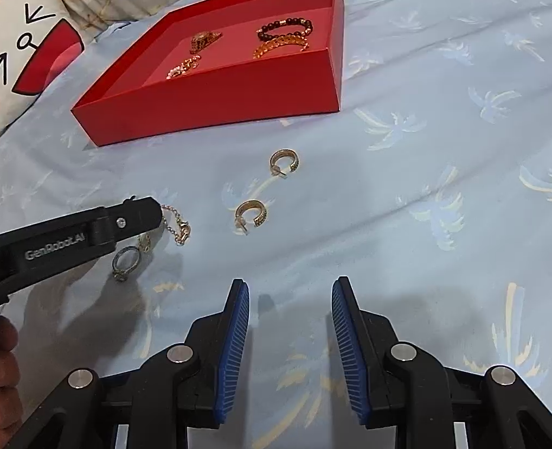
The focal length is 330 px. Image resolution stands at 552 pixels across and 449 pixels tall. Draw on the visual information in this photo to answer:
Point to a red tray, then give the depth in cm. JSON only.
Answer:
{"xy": [234, 108], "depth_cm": 23.6}

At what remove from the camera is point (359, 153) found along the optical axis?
0.643ft

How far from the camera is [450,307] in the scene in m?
0.127

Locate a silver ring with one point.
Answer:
[126, 263]

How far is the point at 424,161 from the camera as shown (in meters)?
0.179

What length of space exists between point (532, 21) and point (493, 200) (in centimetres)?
29.4

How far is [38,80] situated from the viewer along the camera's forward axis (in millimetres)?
503

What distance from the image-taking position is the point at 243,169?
0.215m

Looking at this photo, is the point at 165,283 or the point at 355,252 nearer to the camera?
the point at 355,252

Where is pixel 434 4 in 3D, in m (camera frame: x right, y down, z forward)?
(0.183, -0.256, 0.299)

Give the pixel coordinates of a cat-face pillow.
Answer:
[12,59]

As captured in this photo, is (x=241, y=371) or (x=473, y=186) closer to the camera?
(x=241, y=371)

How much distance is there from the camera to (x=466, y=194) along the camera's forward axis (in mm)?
156

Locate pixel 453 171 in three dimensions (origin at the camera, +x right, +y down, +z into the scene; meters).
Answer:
(0.099, -0.029, 0.168)

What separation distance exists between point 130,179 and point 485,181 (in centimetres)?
24.6

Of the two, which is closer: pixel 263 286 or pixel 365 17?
pixel 263 286

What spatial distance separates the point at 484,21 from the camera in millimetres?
265

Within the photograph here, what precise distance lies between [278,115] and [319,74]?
47 mm

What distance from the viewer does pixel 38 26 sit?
1.525ft

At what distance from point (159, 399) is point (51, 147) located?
0.401m
